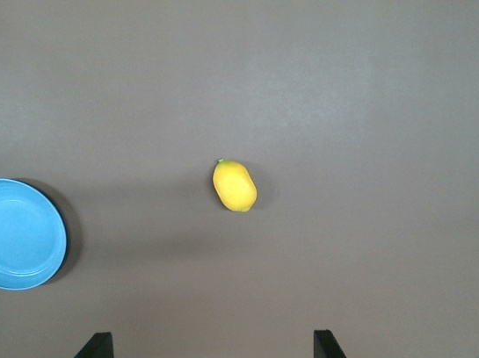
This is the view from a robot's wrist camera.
how much do i slide the jaws over and up or down so they're lined up on the lemon
I need it in meters. Positive means left and up.
-0.01, 0.05
Compute the distance along the gripper's forward axis from the finger tips to the lemon. I need it in meters.
0.37
